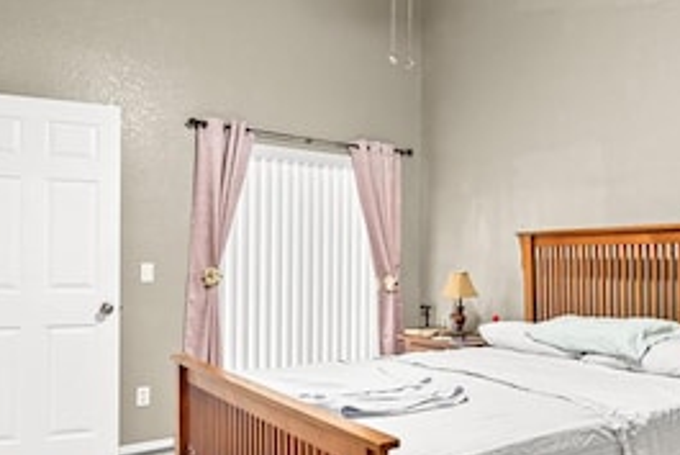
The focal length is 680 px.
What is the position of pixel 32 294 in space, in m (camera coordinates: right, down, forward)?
(-1.62, 0.38, 4.02)

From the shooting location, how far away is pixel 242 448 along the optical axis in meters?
2.47

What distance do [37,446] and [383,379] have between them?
2.19 meters

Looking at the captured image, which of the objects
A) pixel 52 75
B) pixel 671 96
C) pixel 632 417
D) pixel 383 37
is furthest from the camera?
pixel 383 37

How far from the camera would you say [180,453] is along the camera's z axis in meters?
3.04

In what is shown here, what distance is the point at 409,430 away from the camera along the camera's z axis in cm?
201

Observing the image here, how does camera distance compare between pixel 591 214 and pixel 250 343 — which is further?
pixel 250 343

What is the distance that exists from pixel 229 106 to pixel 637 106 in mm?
2635

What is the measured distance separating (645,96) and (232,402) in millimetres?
2770

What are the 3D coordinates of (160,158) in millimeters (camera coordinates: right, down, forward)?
(-1073, -422, 4542)

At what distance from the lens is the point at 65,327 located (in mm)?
4069

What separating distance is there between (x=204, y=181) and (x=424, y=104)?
6.41ft

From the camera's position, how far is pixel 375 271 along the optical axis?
17.3 ft

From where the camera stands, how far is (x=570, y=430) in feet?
6.48

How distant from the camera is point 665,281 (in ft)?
11.2

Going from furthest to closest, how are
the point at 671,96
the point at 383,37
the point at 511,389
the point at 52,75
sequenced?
the point at 383,37 → the point at 52,75 → the point at 671,96 → the point at 511,389

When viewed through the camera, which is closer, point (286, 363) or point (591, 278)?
point (591, 278)

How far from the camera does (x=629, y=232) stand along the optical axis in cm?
358

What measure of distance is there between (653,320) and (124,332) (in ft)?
10.2

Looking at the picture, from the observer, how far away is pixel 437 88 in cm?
538

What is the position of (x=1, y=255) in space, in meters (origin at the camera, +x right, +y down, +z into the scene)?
(-1.75, 0.16, 3.97)

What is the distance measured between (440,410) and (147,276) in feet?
8.89
